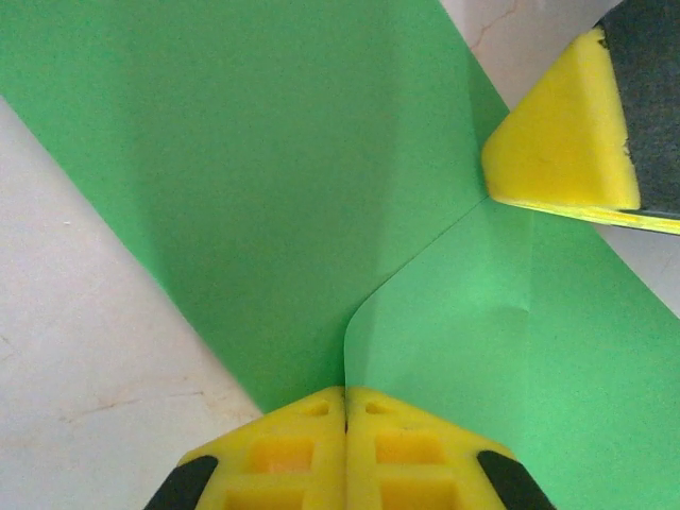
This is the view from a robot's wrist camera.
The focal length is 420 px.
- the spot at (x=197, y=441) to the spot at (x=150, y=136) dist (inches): 2.5
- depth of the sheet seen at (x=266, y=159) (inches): 3.7
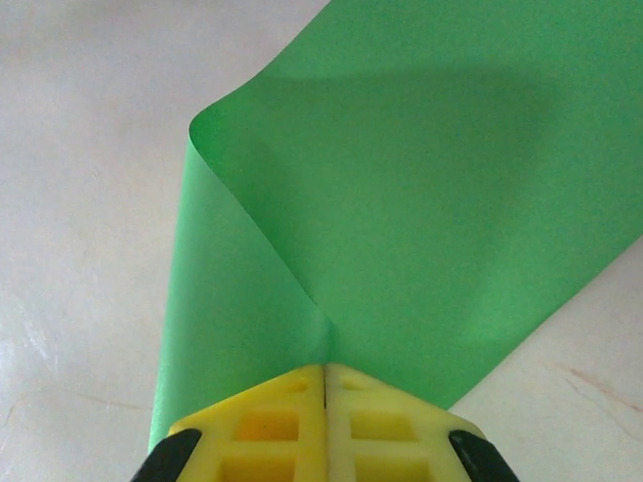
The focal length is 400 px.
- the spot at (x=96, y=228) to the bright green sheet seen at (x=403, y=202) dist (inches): 3.7
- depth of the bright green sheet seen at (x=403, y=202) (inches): 3.9
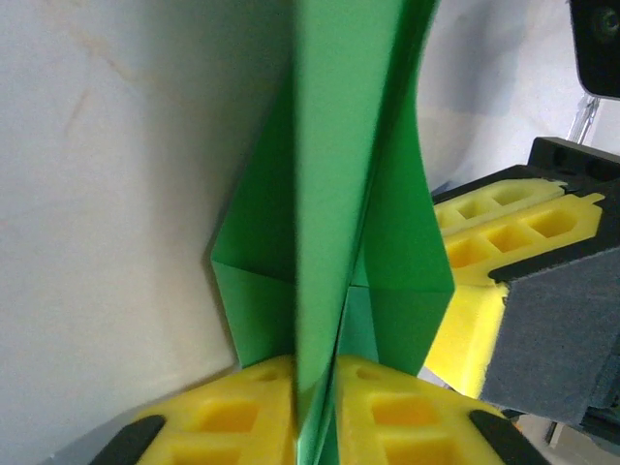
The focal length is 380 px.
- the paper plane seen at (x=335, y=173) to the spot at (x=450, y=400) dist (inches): 1.8
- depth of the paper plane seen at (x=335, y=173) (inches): 2.5
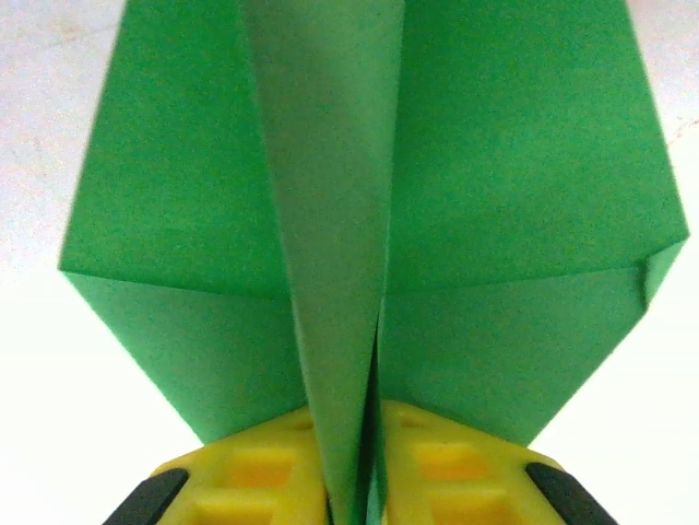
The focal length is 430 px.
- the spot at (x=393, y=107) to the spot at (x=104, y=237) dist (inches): 2.5
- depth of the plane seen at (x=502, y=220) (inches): 3.6
